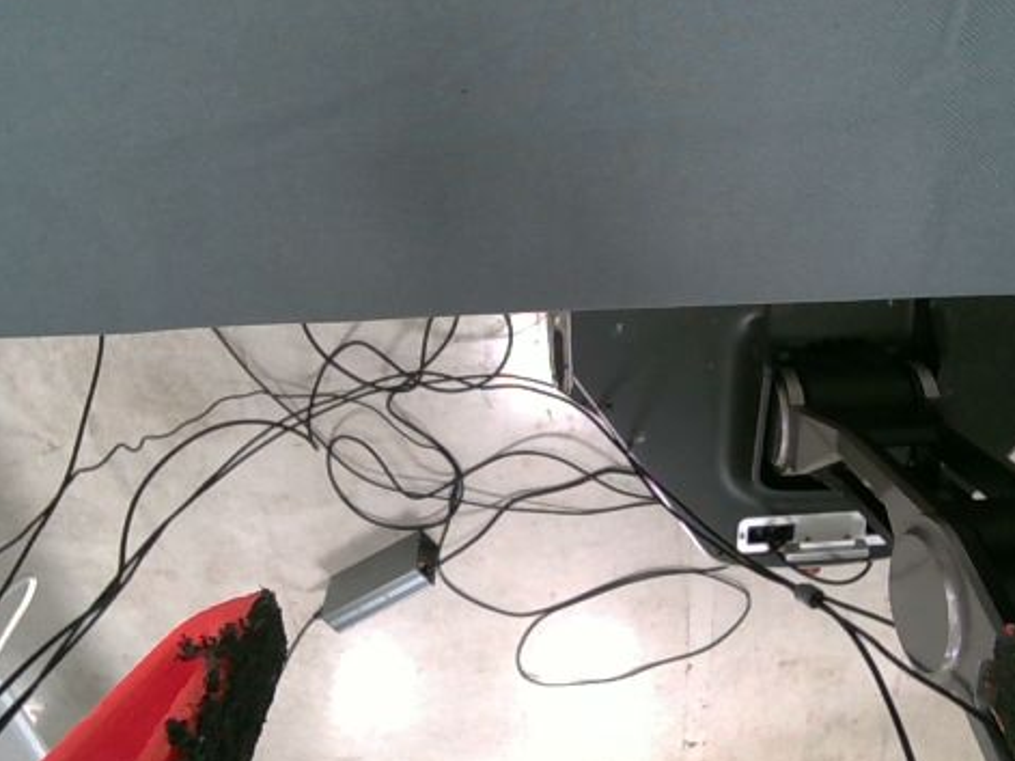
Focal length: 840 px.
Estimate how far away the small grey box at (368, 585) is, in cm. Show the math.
Actual size ≈ 21.4 cm
Edge pixels: (322, 609), (436, 551)
Size in the image = √((436 − 322)² + (609 − 551)²) = 128 px
Depth = focal length × actual size / size in the image = 840 × 21.4 / 128 = 140.4 cm
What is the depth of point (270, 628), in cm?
9.1
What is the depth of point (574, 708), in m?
1.679
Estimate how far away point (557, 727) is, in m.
1.714
